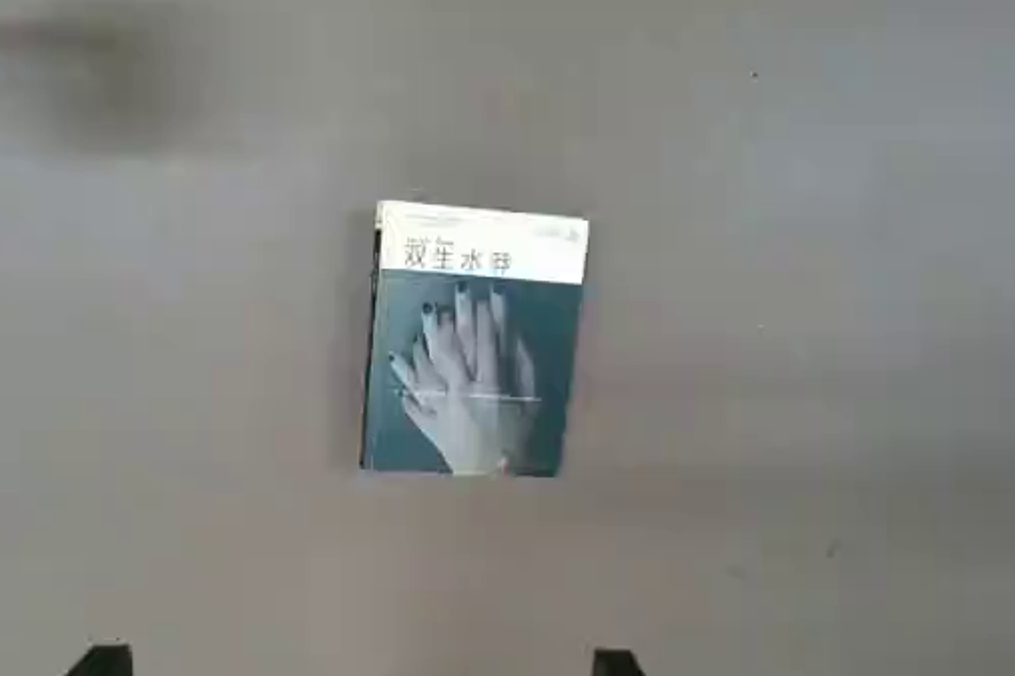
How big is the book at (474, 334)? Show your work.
True size ≈ 20.9 cm
Opposite edges: (465, 474), (483, 210)
Apparent size = √((483 − 465)² + (474 − 210)²) = 265 px
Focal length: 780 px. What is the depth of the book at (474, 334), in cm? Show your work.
Depth = focal length × true size ÷ apparent size = 780 × 20.9 ÷ 265 = 61.5 cm
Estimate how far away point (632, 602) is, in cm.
68.0
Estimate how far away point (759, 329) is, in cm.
63.4
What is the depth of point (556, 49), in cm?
59.5
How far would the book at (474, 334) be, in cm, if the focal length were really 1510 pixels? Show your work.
Depth = focal length × true size ÷ apparent size = 1510 × 20.9 ÷ 265 = 119.1 cm
